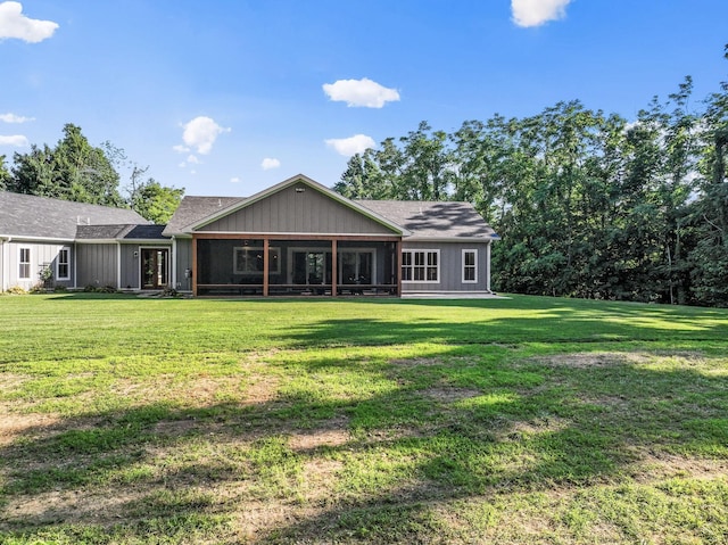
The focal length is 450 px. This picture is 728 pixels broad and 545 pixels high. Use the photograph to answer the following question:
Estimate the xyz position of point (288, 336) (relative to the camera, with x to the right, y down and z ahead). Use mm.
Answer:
(-1282, 1079, 7570)

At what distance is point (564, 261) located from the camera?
23953mm

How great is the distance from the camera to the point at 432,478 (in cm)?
271

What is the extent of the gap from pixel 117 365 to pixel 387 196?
35.3 m

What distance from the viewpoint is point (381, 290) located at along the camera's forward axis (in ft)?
63.0

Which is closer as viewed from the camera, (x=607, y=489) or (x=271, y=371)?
(x=607, y=489)

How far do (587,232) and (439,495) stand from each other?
2497cm

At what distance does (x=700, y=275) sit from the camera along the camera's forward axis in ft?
66.3

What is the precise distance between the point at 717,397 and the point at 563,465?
2.59 metres

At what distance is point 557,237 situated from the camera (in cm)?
2530

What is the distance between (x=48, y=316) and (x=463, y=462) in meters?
10.4

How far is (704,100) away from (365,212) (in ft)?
57.4

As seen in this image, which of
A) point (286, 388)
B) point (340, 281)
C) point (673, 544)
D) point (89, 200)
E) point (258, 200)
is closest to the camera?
point (673, 544)

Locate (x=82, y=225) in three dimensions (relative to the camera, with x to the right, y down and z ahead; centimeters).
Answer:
(-1389, -230, 2205)

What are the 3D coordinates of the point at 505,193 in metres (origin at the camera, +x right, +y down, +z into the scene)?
(9.16, -5.08, 28.91)

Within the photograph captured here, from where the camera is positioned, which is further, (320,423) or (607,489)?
(320,423)

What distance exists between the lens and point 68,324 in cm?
866

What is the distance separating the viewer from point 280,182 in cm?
1703

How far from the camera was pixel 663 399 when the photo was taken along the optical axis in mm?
4234

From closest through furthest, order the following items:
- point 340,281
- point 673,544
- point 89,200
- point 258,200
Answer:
point 673,544 → point 258,200 → point 340,281 → point 89,200

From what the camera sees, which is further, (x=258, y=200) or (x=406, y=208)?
(x=406, y=208)

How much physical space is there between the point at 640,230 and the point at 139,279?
78.5ft

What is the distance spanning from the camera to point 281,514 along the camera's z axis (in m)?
2.32
